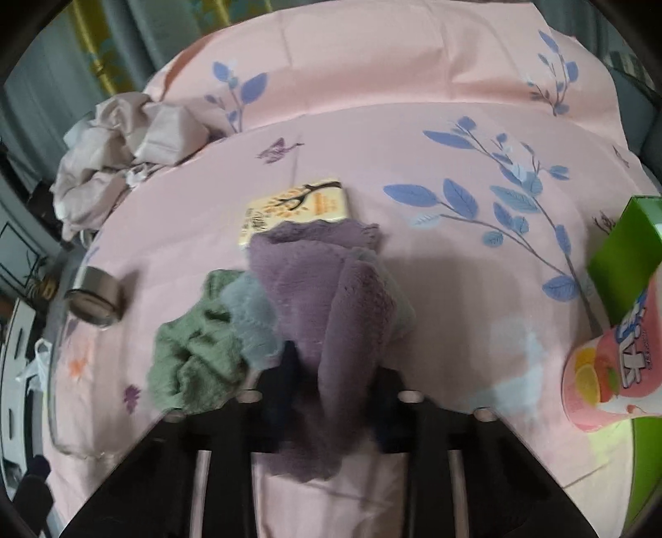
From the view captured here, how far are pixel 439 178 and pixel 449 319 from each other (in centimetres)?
12.7

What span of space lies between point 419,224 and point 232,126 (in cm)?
39.5

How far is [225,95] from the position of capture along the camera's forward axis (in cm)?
32.0

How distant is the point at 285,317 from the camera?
105mm

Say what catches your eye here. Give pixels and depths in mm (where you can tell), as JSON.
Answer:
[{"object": "small printed box", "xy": [296, 207], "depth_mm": 161}, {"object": "drink carton", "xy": [608, 360]}, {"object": "grey-blue cloth", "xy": [253, 319], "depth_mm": 114}, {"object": "purple cloth", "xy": [327, 290], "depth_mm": 98}, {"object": "green cloth", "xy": [195, 356], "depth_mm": 117}]

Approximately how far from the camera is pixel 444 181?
0.18 meters

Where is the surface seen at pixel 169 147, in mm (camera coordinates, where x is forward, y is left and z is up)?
(298, 248, 210)

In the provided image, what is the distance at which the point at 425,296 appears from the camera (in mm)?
139

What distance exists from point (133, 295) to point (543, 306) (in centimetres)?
33.3

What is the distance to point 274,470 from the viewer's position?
0.09 meters

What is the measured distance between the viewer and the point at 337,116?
293 millimetres

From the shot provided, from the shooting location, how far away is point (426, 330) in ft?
0.42

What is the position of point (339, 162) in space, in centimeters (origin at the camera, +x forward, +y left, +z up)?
(22.5, -1.0, 11.6)

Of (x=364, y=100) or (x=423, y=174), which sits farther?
(x=364, y=100)

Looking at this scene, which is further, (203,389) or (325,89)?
(325,89)

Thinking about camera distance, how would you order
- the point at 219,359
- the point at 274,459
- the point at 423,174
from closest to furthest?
the point at 274,459, the point at 219,359, the point at 423,174

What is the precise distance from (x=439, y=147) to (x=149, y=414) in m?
0.34

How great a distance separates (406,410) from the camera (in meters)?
0.07
